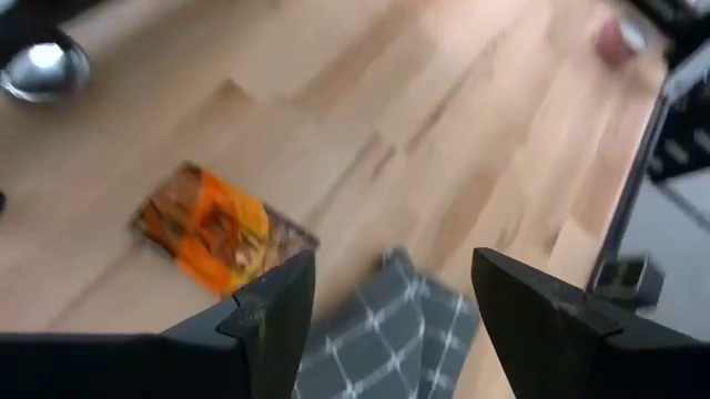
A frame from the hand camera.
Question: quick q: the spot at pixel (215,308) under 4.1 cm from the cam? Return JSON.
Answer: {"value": false}

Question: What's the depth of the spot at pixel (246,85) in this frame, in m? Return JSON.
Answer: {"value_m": 0.32}

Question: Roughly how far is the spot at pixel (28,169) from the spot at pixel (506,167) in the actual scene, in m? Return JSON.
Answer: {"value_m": 0.41}

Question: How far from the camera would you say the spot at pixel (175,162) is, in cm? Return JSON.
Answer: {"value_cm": 28}

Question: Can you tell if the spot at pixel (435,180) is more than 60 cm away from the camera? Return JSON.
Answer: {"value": false}

